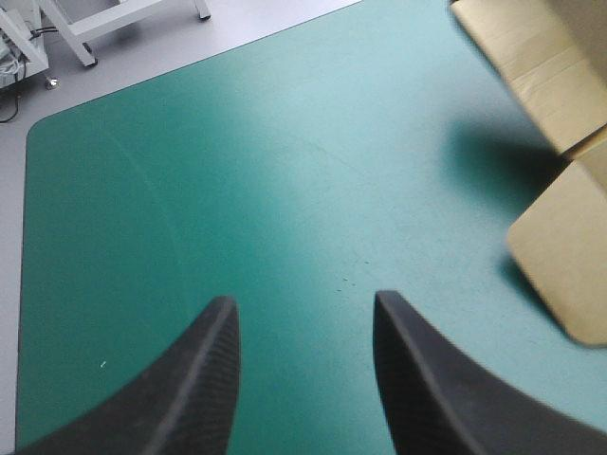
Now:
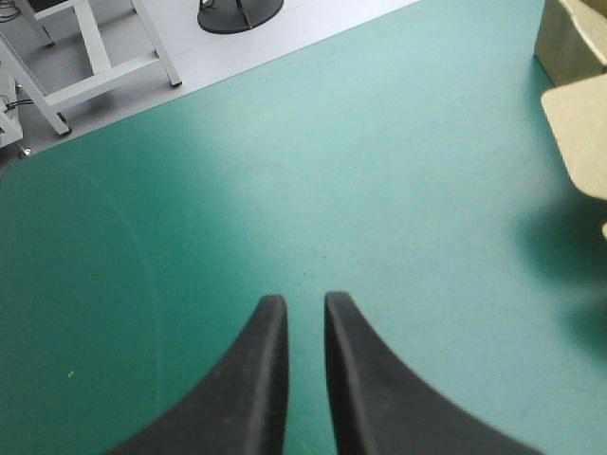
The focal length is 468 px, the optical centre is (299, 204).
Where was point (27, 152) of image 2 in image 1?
[53, 83]
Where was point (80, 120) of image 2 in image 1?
[106, 51]
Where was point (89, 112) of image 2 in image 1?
[116, 42]
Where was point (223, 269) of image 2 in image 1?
[257, 265]
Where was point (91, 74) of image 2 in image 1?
[117, 3]
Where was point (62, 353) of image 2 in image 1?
[88, 340]
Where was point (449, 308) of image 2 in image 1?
[504, 338]
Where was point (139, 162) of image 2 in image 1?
[170, 131]
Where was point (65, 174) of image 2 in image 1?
[92, 138]
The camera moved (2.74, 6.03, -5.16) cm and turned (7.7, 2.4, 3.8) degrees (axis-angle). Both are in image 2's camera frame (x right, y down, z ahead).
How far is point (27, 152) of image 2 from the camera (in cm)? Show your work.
Match in image 1: (53, 83)
Lens distortion: small
Without the rotation = (53, 83) rotated by (-7.7, -2.4, -3.8) degrees = (28, 163)
Disparity in y = 163 - 152 = 11 px
Pixels from centre = 163 - 204 = -41 px
Depth = (focal length * move down - pixels from centre * move ahead) / disparity = (468 * 6.03 - (-41) * (-5.16)) / 11 = (2822.04 - 211.56) / 11 = 2610.48 / 11 = 237.3 cm
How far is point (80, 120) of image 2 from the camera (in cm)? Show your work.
Match in image 1: (106, 51)
Lens distortion: small
Without the rotation = (106, 51) rotated by (-7.7, -2.4, -3.8) degrees = (82, 129)
Disparity in y = 129 - 120 = 9 px, too small to triangulate
Depth ~ 248.2 cm
